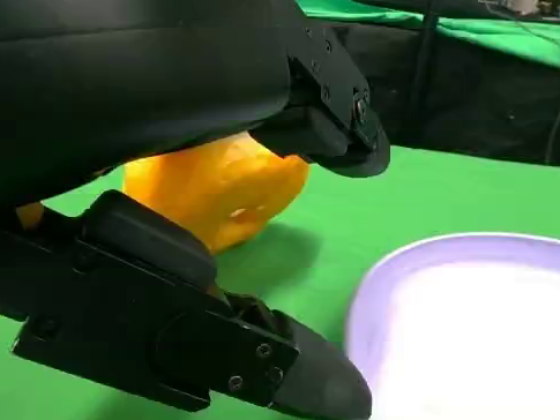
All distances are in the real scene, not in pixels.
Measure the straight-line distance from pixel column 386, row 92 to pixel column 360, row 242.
52.0 centimeters

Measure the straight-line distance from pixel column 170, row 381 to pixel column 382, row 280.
13.7 centimeters

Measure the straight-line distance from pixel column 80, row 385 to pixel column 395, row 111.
67.7 centimeters

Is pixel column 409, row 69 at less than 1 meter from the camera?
yes

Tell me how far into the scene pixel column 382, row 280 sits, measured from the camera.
20.7 centimeters

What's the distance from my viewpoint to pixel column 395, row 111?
75.0 centimeters

